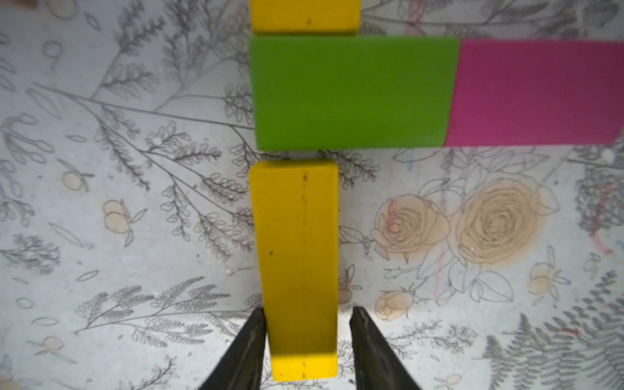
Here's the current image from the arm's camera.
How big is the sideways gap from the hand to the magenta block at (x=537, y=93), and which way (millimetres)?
71 right
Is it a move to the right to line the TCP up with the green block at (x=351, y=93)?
yes
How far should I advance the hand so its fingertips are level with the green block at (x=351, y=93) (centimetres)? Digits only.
0.8
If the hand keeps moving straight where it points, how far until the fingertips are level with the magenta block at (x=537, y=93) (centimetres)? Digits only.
1.3
